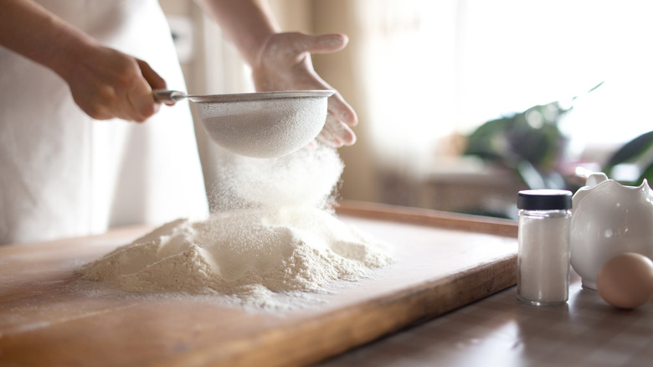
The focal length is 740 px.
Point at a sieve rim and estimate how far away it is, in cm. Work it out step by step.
Pixel: (260, 96)
Opposite edges: (188, 98), (334, 91)
Size in pixels = √((334 - 188)² + (98 - 91)²) = 146 px
Physical size ≈ 15.8 cm
Depth = focal length · physical size / size in pixels = 740 · 15.8 / 146 = 80.1 cm
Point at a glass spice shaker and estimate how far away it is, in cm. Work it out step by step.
Pixel: (543, 246)
Opposite edges: (542, 305), (545, 189)
Size in pixels = √((545 - 542)² + (305 - 189)²) = 116 px
Physical size ≈ 11.0 cm
Depth = focal length · physical size / size in pixels = 740 · 11.0 / 116 = 70.2 cm
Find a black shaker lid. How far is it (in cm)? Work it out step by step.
Pixel: (544, 199)
Opposite edges: (517, 199), (571, 199)
Size in pixels = 571 - 517 = 54 px
Physical size ≈ 5.0 cm
Depth = focal length · physical size / size in pixels = 740 · 5.0 / 54 = 68.5 cm
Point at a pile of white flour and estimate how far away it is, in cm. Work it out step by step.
Pixel: (252, 238)
Opposite edges: (84, 276), (385, 245)
Size in pixels = √((385 - 84)² + (276 - 245)²) = 303 px
Physical size ≈ 32.9 cm
Depth = focal length · physical size / size in pixels = 740 · 32.9 / 303 = 80.3 cm
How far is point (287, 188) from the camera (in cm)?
90.9
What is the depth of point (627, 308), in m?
0.696
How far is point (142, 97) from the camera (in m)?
0.812
